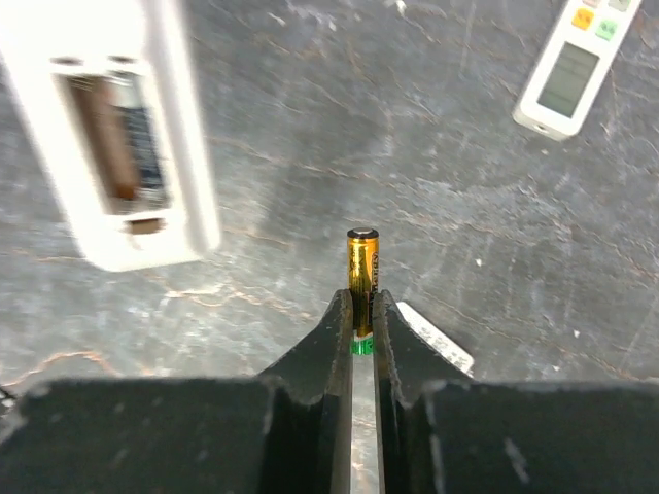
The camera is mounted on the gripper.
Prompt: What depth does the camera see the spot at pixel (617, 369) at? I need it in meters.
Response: ~0.249 meters

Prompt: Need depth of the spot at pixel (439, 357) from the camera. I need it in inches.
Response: ~3.5 inches

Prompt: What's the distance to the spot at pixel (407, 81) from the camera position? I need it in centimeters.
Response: ~26.1 centimeters

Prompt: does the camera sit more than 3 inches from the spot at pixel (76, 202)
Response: Yep

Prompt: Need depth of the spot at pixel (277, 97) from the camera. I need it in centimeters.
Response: ~27.2 centimeters

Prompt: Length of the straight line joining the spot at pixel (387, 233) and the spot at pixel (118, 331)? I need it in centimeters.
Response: ~17.8 centimeters

